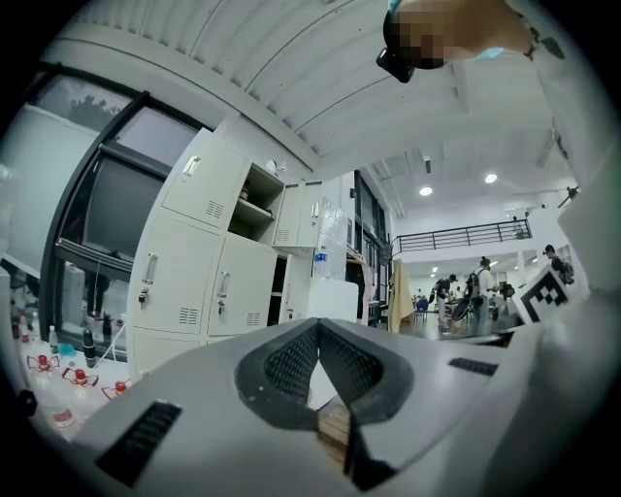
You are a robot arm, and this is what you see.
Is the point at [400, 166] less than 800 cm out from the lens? Yep
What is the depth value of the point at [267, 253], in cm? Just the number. 73.9
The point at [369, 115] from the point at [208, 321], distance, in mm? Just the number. 2069
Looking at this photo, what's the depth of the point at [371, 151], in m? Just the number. 1.360
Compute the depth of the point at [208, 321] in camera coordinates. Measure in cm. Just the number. 48.0
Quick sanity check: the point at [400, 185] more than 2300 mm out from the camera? Yep
